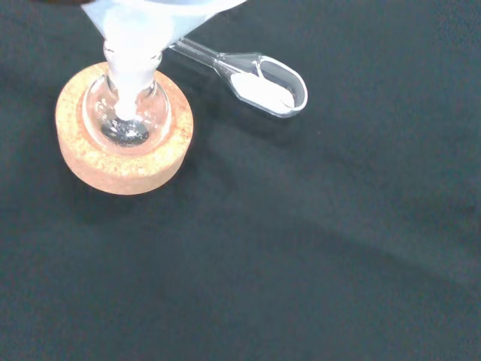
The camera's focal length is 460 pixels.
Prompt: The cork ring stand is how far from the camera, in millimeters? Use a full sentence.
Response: The camera sees the cork ring stand at a depth of 258 millimetres.

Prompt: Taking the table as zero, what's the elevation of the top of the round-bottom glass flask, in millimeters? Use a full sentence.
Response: Measured up from the table, the highest point of the round-bottom glass flask is at 100 millimetres.

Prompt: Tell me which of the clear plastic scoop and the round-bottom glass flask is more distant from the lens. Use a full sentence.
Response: Comparing how far the clear plastic scoop and the round-bottom glass flask are from the camera, the farther is the clear plastic scoop.

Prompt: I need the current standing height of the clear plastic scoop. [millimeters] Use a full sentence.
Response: As it sits, the clear plastic scoop is 25 millimetres tall.

